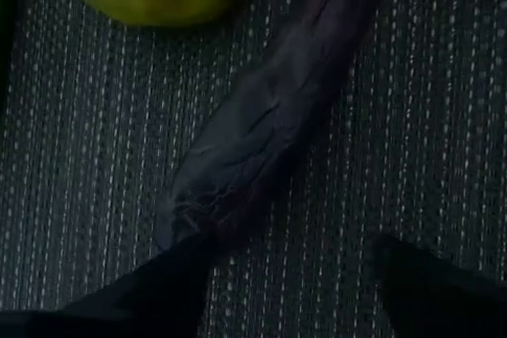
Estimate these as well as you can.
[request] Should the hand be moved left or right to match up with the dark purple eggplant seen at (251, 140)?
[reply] left
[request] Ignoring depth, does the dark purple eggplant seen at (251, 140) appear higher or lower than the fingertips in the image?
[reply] higher
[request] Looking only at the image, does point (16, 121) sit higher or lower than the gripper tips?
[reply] higher
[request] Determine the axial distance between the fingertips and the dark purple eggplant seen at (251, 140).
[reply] 11 millimeters
